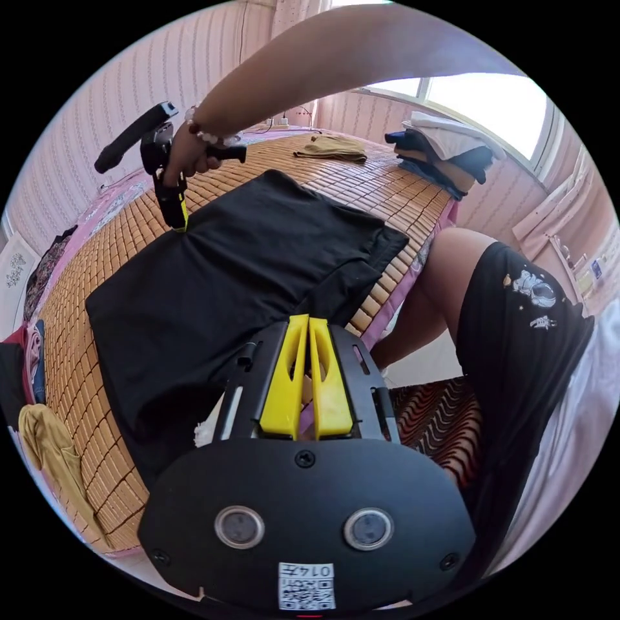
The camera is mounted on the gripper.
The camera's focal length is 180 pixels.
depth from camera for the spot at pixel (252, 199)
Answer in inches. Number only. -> 11.4
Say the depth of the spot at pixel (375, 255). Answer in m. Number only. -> 0.238
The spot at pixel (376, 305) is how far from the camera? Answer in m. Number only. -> 0.211
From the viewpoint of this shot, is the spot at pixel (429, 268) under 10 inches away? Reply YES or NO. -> NO
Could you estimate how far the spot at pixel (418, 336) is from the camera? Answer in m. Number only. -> 0.414
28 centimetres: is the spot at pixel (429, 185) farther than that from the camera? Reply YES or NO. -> YES
